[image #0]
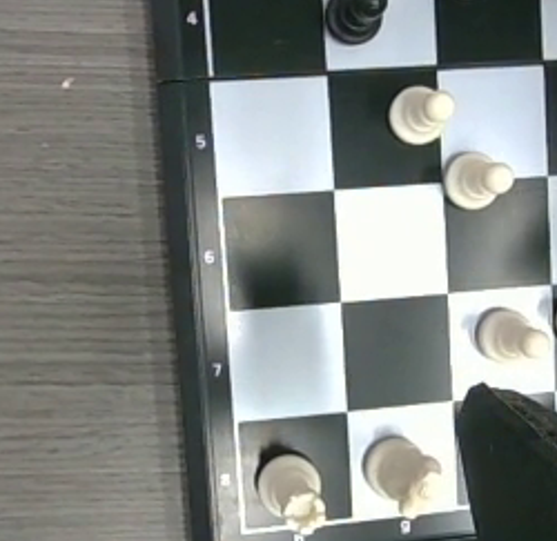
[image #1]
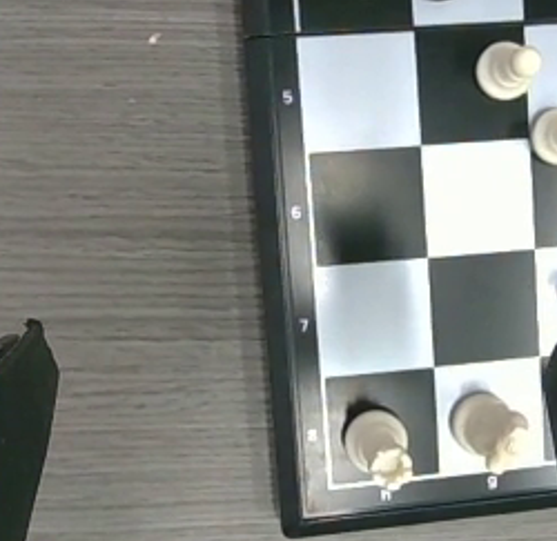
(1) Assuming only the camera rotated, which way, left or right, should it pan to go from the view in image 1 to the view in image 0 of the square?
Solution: right
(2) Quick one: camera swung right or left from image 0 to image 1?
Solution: left
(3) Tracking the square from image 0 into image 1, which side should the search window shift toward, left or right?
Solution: right
